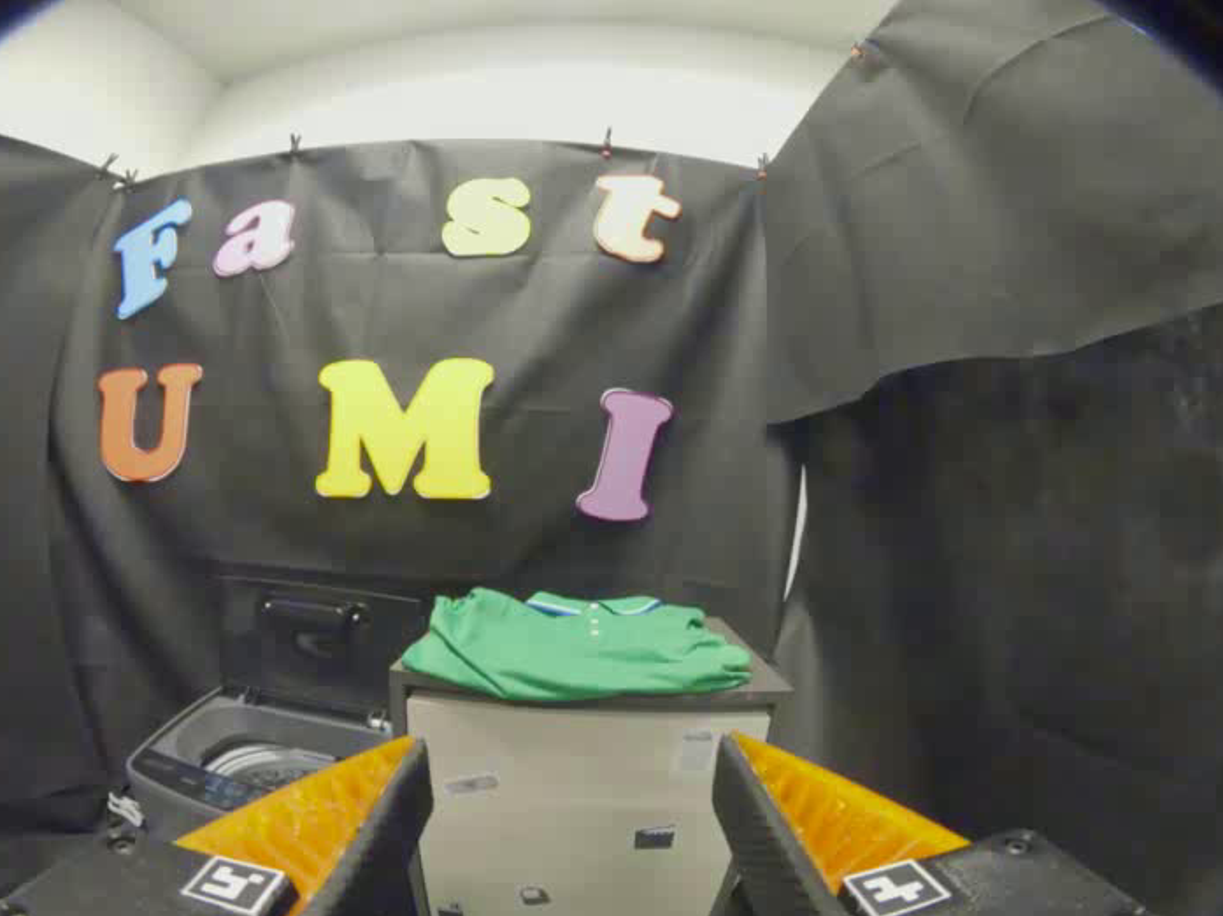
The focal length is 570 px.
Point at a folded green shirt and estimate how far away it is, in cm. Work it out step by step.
Pixel: (572, 646)
Edge pixels: (414, 641), (754, 659)
Size in pixels = √((754 - 414)² + (659 - 641)²) = 340 px
True size ≈ 33.5 cm
Distance from the camera = focal length × true size / size in pixels = 570 × 33.5 / 340 = 56.2 cm
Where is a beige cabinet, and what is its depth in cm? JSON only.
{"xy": [571, 869], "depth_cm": 51.1}
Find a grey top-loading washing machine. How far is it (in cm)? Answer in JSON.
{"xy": [248, 758], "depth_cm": 66.6}
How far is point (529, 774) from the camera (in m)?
0.495
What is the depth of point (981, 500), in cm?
56.1
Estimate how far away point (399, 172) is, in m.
0.989
